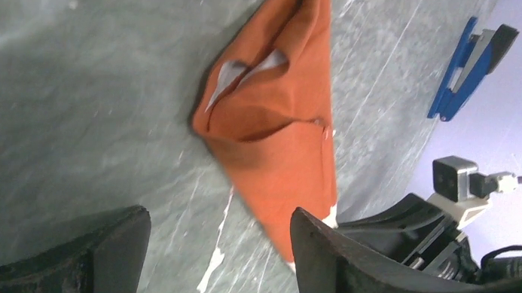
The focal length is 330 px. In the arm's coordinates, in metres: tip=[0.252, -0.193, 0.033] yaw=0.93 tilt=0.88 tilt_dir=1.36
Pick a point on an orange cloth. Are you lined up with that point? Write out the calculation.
Orange cloth: at (262, 122)
Spot straight below the gripper: (180, 189)
Error right in the picture ~ 0.049 m
Error up in the picture ~ 0.024 m
Picture right, in the arm's axes = (cos(yaw), sin(yaw)) = (cos(0.93), sin(0.93)) = (0.598, 0.802)
Picture up, in the arm's axes = (-sin(yaw), cos(yaw)) = (-0.802, 0.598)
Move = error right * picture right + error up * picture up = 0.049 * (0.598, 0.802) + 0.024 * (-0.802, 0.598) = (0.010, 0.054) m
Target = tip + move = (0.252, -0.193) + (0.010, 0.054) = (0.262, -0.139) m
Length of the move = sqrt(0.010**2 + 0.054**2) = 0.055 m
Lined up (within 0.02 m)? 0.055 >= 0.02, so no
